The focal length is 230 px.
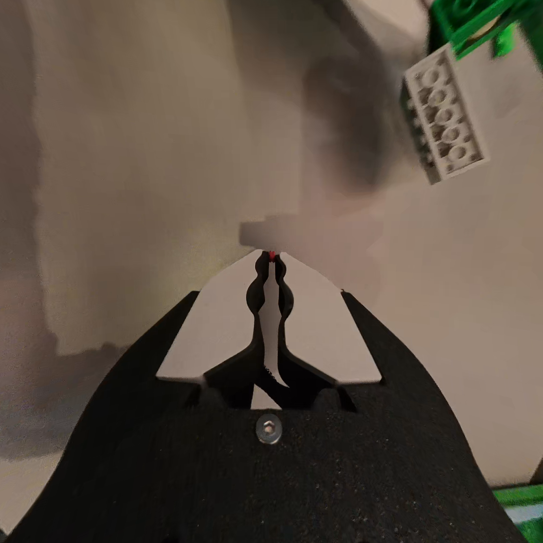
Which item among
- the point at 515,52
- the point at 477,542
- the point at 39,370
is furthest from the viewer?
the point at 39,370

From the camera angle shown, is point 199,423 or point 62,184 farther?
point 62,184

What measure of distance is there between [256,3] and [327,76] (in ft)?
0.180

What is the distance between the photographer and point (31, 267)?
0.164 metres

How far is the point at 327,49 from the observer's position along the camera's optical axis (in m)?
0.136

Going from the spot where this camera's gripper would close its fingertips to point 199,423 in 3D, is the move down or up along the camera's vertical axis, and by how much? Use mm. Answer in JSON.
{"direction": "down", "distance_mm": 43}

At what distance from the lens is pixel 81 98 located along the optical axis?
139 mm

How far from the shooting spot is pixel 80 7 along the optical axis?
128mm

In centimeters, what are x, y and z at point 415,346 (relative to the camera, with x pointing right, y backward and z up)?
(12.0, -19.0, -6.3)

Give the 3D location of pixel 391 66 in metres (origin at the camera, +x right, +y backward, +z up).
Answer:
(0.073, -0.139, 0.125)

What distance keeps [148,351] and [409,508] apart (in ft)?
0.231

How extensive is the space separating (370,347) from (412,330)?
143 mm

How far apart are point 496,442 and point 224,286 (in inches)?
12.18

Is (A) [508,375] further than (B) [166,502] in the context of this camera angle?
Yes

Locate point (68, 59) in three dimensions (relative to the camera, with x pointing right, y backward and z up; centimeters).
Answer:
(-11.9, -13.3, 12.4)

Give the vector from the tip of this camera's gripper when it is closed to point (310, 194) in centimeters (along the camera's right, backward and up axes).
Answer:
(2.7, -1.3, 4.3)

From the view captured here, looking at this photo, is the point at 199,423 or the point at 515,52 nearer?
the point at 199,423

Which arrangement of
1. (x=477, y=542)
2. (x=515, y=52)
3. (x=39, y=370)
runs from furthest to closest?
(x=39, y=370), (x=515, y=52), (x=477, y=542)

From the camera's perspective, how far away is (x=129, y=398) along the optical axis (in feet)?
0.190

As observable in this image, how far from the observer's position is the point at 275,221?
161 millimetres

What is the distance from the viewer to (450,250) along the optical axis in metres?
0.169

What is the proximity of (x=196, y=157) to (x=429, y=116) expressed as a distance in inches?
5.03

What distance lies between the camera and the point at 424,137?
10.1 cm

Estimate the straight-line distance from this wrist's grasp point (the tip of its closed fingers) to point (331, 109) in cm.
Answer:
10.0

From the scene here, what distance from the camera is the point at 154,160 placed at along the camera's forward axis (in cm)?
14.9

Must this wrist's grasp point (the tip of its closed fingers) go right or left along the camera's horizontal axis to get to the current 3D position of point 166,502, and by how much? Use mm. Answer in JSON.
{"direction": "left", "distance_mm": 18}

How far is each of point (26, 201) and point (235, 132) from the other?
147mm
